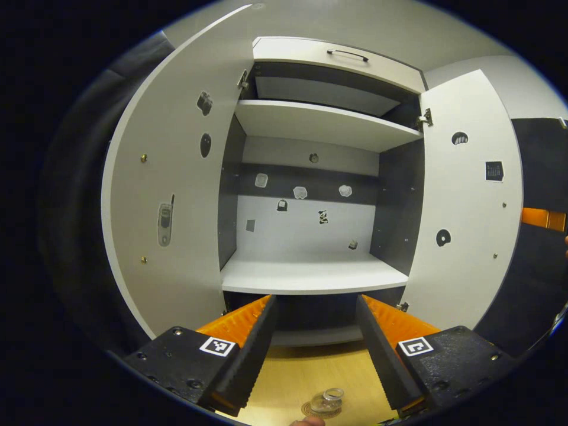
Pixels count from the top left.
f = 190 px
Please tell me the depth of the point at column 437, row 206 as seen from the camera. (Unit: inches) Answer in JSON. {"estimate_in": 11.9}
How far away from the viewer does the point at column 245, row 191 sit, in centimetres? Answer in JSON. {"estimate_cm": 61.0}
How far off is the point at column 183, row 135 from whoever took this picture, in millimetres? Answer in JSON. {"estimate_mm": 177}
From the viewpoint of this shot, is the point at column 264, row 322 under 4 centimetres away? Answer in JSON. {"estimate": false}
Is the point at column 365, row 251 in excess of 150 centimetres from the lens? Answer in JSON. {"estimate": false}
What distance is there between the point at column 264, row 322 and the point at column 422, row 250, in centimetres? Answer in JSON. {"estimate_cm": 40.2}
